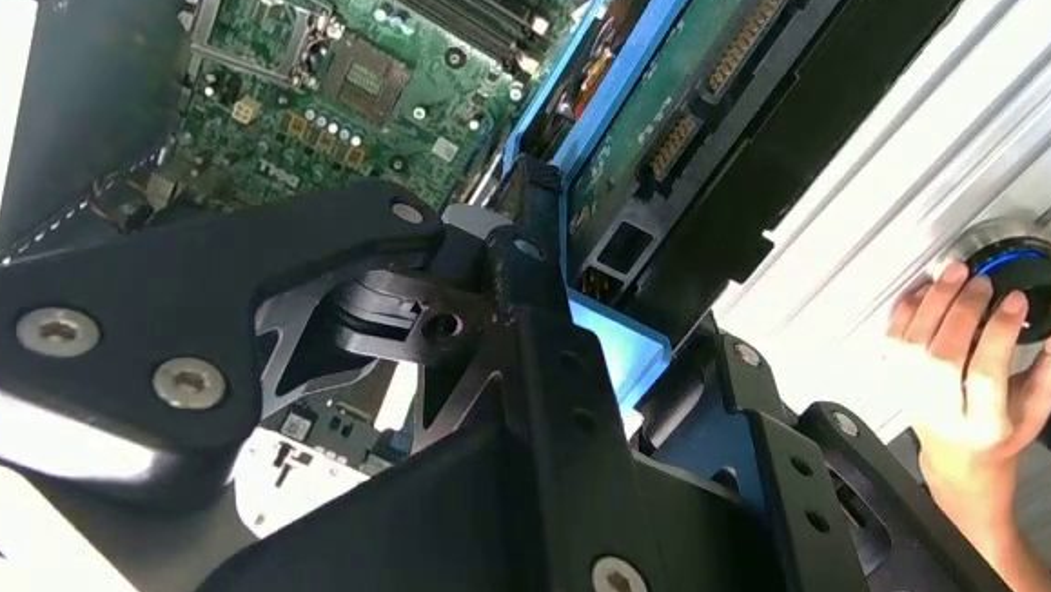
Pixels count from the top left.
> Would you mind estimating how wide the processor chip at x=365, y=78 is, in m? No need to be exact.
0.04
